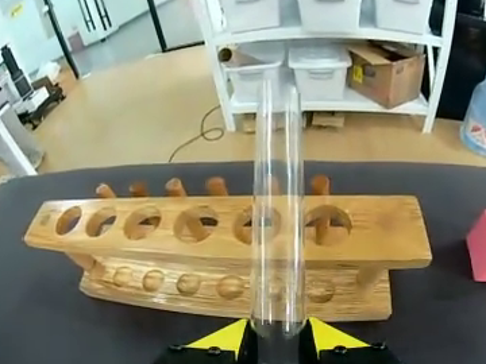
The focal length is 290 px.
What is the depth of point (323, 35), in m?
1.06
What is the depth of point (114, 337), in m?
0.17
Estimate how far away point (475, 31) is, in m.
1.02
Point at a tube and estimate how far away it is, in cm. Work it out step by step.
Position in the image: (278, 309)
Opposite edges: (251, 303), (304, 303)
Size in pixels = 304 − 251 = 53 px
Real size ≈ 2.0 cm
Distance from the camera = focal length × real size / size in pixels = 290 × 2.0 / 53 = 10.9 cm
